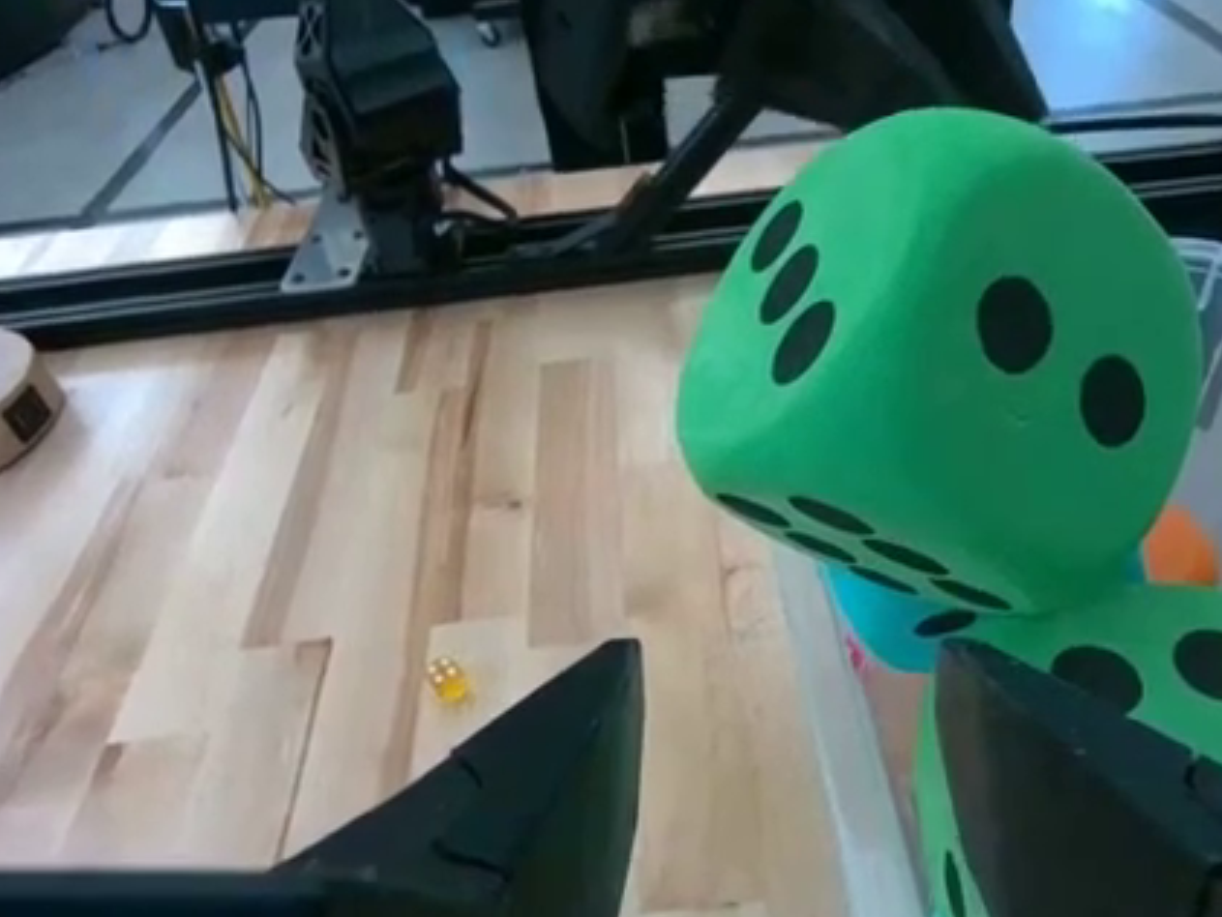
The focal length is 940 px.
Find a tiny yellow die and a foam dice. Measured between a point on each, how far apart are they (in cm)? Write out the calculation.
Tiny yellow die: pixel (448, 677), depth ≈ 39.6 cm
Foam dice: pixel (938, 393), depth ≈ 15.6 cm
Gap in the image plane ≈ 17.4 cm
Depth gap = 39.6 − 15.6 = 24.0 cm
Total distance = √(gap in the image plane² + depth gap²) = √(17.4² + 24.0²) = 29.6 cm
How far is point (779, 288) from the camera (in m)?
0.186
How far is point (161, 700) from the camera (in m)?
0.402
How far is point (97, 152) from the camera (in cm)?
320.3
